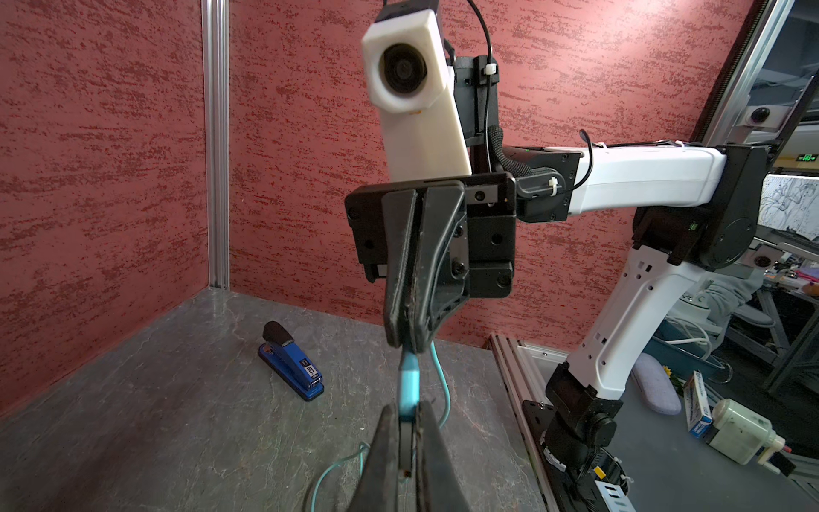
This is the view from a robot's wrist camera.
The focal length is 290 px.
Compute the distance between the fingertips and the teal plug near (408, 390). Measure in centimetres. Answer in JSON.
Answer: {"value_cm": 0.8}
